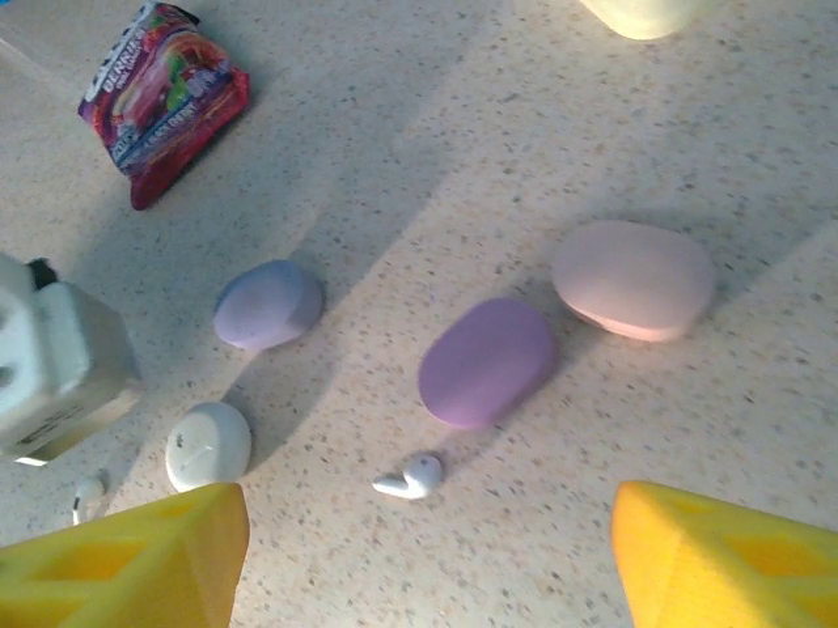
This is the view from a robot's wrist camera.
Hey, is the hand aimed at the purple case seen at [487, 360] to within about 0.018 m?
Answer:
no
The pink case seen at [634, 279] sideways from the fingers: how far? A rough figure will do.
Answer:
right: 0.08 m
How far in front of the end effector tip, along its axis, is the purple case seen at [487, 360]? A rough figure will do.
Answer:
around 0.11 m
Is it the round white case seen at [208, 444] or the white earbud that's closer to the gripper fingers?
Answer:
the white earbud
What distance lies between the lilac case seen at [269, 304] and the tips of the gripper? A rough figure will do.
Answer:
around 0.19 m
Along the gripper's forward direction, how far do the fingertips have left to the pink case seen at [634, 279]? A rough figure will do.
Answer:
around 0.11 m
